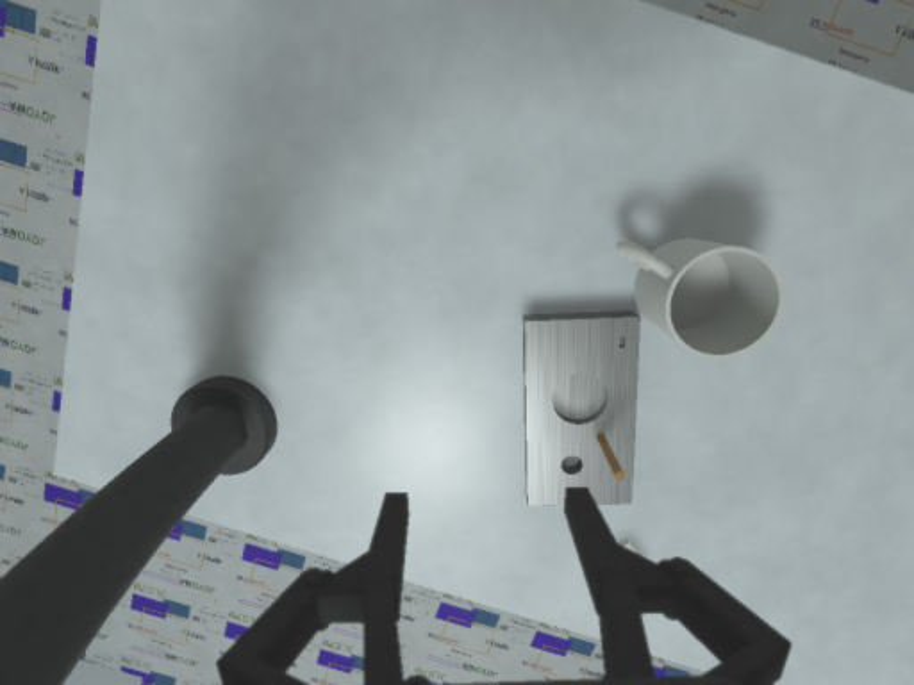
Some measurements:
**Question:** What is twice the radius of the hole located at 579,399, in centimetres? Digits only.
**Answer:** 5

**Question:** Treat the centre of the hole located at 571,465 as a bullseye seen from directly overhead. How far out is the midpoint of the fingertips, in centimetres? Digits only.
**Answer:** 15

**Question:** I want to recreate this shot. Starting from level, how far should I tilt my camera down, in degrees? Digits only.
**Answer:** 74

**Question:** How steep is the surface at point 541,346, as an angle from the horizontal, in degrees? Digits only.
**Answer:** 0

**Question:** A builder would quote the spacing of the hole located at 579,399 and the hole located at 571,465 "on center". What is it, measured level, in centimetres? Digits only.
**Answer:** 6

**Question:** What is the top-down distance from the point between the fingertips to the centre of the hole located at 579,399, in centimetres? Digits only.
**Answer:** 10

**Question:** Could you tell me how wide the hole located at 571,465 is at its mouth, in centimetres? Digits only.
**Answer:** 2

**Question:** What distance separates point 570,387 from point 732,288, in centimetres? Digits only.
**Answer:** 15

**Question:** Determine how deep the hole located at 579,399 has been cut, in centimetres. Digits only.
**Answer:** 1

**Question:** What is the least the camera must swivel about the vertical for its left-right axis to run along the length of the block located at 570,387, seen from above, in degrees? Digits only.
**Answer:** 87

